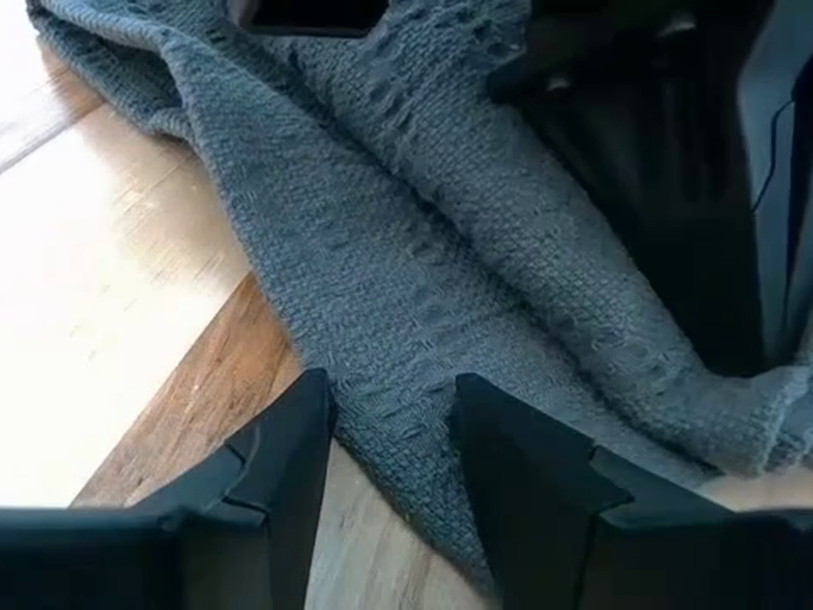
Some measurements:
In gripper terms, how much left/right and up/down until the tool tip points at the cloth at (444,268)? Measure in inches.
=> right: 0.4, up: 0.9
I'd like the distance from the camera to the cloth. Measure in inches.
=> 4.6
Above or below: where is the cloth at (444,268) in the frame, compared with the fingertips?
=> above
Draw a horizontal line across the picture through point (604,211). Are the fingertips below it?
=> yes
